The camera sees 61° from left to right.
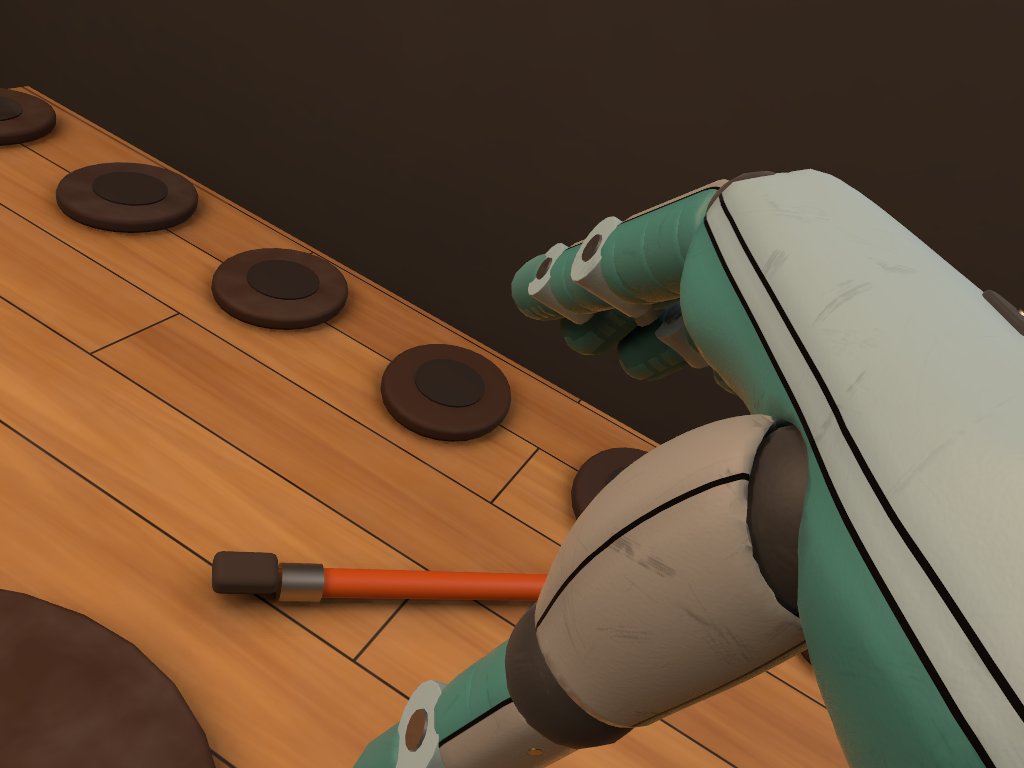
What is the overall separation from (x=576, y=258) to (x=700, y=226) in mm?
54

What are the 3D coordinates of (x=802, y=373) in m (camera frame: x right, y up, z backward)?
(0.033, 0.001, -0.099)

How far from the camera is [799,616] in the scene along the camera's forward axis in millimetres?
93

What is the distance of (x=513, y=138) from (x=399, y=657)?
0.72 m

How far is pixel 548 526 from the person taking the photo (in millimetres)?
800

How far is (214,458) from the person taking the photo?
0.73m

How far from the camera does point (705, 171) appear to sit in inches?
41.08

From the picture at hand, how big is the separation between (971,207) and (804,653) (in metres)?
0.52

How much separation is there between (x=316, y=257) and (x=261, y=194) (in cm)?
40.1

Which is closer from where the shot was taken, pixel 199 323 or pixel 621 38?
pixel 199 323

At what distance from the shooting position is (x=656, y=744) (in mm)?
648

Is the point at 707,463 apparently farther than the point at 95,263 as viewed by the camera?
No

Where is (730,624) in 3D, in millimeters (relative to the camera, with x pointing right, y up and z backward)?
(25, -27, -98)

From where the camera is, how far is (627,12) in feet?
3.31

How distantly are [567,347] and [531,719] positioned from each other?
1.11m

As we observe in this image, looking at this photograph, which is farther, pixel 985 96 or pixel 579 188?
pixel 579 188

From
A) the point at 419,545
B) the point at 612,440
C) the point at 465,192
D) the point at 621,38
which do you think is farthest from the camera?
the point at 465,192

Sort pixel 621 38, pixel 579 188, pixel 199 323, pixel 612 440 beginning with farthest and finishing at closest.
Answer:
pixel 579 188 > pixel 621 38 > pixel 612 440 > pixel 199 323

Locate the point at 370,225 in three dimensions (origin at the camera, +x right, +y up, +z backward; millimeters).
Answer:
(-208, 233, -1284)

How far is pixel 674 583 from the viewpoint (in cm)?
10.0

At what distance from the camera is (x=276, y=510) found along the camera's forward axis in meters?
0.71

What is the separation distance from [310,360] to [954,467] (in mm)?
841

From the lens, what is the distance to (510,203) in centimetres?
117.2
